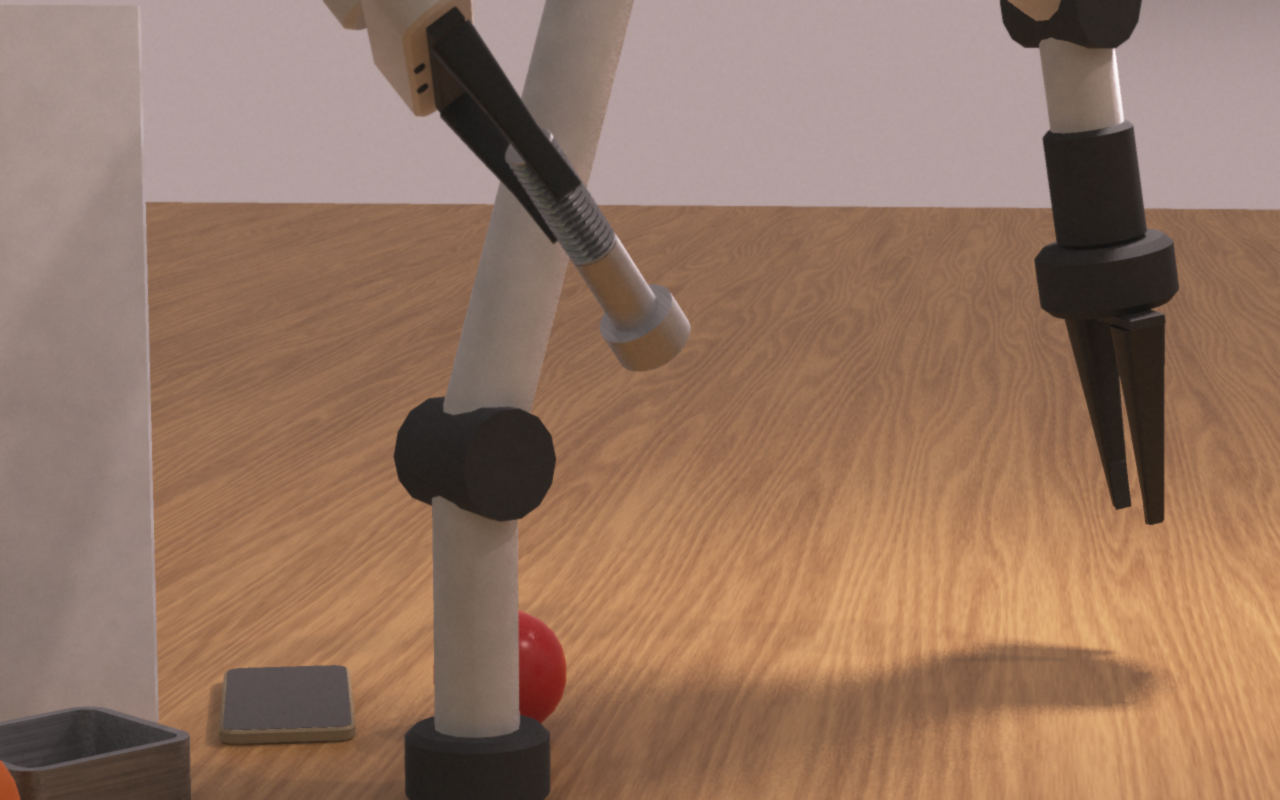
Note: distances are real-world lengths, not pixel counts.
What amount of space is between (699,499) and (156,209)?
3.612 m

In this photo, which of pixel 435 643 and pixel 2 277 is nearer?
pixel 435 643

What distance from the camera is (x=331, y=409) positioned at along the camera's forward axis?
269.0cm

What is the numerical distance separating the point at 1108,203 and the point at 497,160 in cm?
54.3

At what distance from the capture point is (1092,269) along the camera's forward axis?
154.6cm

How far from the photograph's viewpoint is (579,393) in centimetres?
280.2

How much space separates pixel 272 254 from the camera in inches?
177.43

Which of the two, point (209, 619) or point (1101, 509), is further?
point (1101, 509)

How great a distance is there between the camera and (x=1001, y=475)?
228.8 cm

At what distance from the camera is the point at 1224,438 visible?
248.9 cm

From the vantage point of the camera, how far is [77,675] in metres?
1.454

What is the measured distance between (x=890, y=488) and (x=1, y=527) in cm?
95.5

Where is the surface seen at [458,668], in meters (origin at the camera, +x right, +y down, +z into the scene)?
(-0.084, 0.125, 1.309)

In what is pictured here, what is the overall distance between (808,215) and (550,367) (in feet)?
8.000

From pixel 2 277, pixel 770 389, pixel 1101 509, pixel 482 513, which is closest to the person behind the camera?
pixel 482 513

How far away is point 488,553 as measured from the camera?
1.301 meters

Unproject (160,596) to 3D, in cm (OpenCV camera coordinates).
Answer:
(-30.9, 12.6, 181.1)
